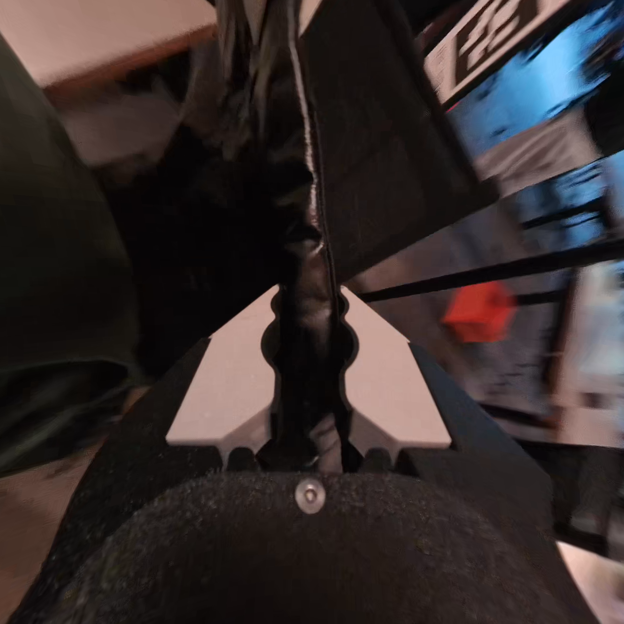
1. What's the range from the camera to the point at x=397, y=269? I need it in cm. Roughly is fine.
183 cm
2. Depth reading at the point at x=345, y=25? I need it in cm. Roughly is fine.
39 cm
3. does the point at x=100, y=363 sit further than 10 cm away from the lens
yes
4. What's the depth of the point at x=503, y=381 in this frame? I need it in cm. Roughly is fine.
234 cm
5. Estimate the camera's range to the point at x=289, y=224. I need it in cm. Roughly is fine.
12 cm
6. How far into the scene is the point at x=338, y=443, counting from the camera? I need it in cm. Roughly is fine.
12 cm
